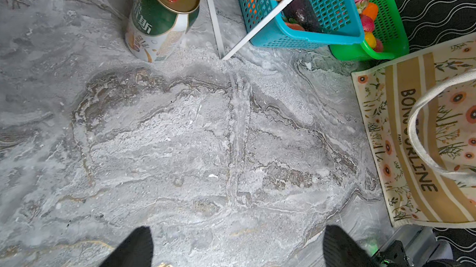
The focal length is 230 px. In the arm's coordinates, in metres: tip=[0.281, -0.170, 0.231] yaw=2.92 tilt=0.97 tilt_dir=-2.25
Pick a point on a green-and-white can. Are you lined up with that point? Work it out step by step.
Green-and-white can: pixel (162, 15)
Spot straight below the gripper: (132, 217)
Offset right in the picture ~ -0.017 m, after correcting for the viewing angle (in raw pixels, the point is right of the landing spot)
Offset up in the picture ~ 0.180 m
Picture right, in the arm's axes = (cos(yaw), sin(yaw)) = (cos(2.92), sin(2.92)) = (-0.976, 0.220)
Picture up, in the arm's axes = (-sin(yaw), cos(yaw)) = (-0.220, -0.976)
Move = offset right * picture right + offset up * picture up = -0.017 * (-0.976, 0.220) + 0.180 * (-0.220, -0.976) = (-0.023, -0.179) m
Target = tip + move = (0.281, -0.170) + (-0.023, -0.179) = (0.258, -0.349) m
Distance to move = sqrt((-0.023)**2 + (-0.179)**2) = 0.180 m
Lined up (within 0.02 m)? 0.180 >= 0.02, so no
